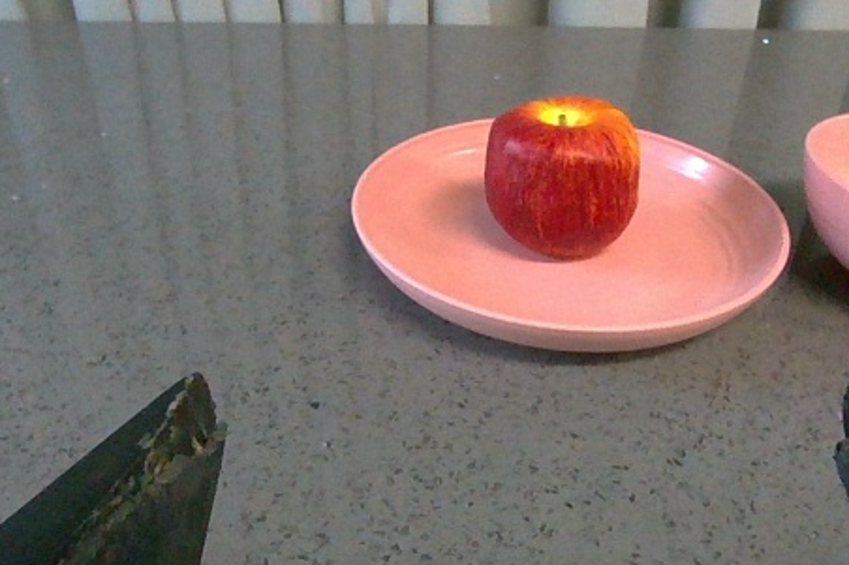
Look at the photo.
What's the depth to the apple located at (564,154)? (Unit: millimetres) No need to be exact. The depth is 308 millimeters.
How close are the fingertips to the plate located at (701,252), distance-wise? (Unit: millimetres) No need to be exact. Approximately 270 millimeters.
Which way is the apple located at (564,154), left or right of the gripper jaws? Right, that's it.
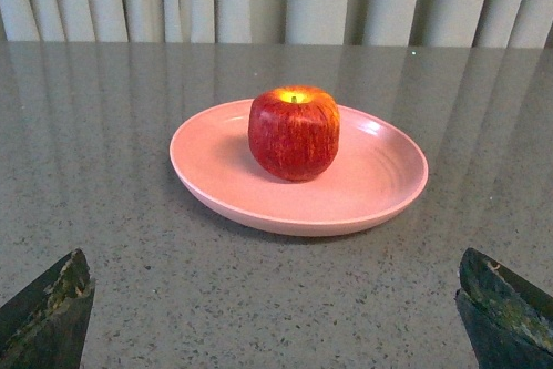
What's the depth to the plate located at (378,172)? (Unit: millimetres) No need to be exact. The depth is 353 millimeters.
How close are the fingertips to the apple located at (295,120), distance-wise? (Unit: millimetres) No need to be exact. Approximately 217 millimeters.
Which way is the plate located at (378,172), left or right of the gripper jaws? Right, that's it.
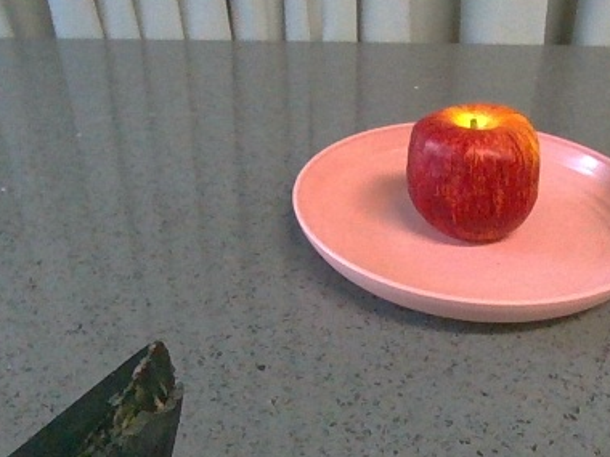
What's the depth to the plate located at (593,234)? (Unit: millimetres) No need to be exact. The depth is 348 millimeters.
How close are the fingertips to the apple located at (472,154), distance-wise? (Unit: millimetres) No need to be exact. Approximately 215 millimeters.
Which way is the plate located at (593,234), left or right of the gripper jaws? Right, that's it.
